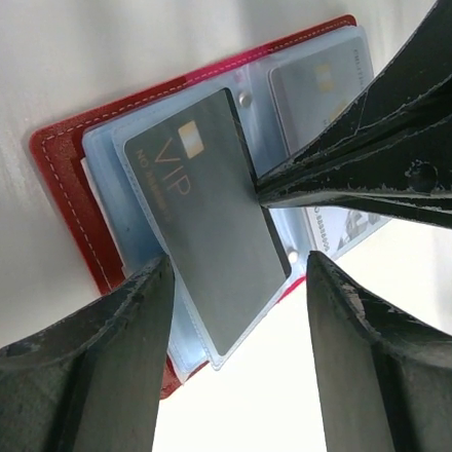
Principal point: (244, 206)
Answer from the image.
Q1. To reach the black VIP card, what x, y, z offset in millimeters should be added to the fingertip position? Axes are the camera's: x right, y up, z forward.
A1. -17, 37, 3

